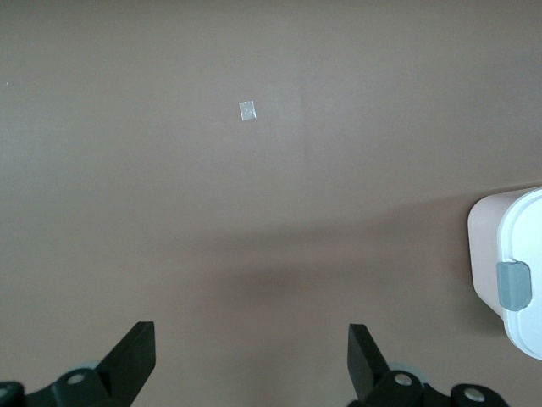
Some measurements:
The estimated depth of the box at (522, 254) from the camera is 42 centimeters.
The estimated depth of the point at (376, 76) from the camera is 54 centimeters.
The estimated depth of the point at (236, 163) from the camera is 57 centimeters.
